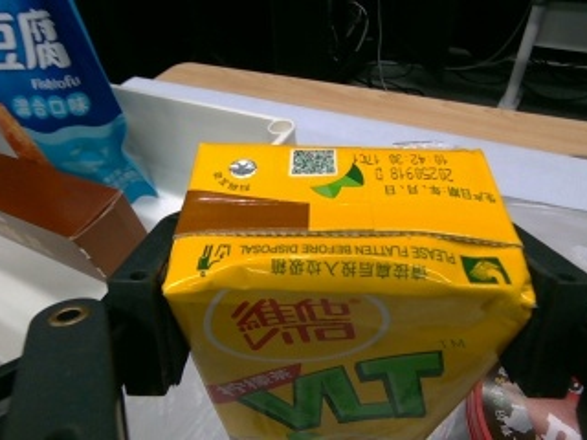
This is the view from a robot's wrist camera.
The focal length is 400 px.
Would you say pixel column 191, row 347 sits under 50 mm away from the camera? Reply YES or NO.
NO.
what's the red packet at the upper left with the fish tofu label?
That packet is blue, not red.
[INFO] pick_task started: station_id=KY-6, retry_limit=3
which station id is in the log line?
KY-6
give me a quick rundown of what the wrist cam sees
A drink carton with Chinese text is held between two black gripper fingers, its printed top facing the camera. To the left there's a blue snack packet and an open brown box near a white tray. Behind them is a table edge, with cables in the dark area beyond.
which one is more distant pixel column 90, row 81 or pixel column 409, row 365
Pixel column 90, row 81.
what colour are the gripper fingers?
The gripper fingers are black.
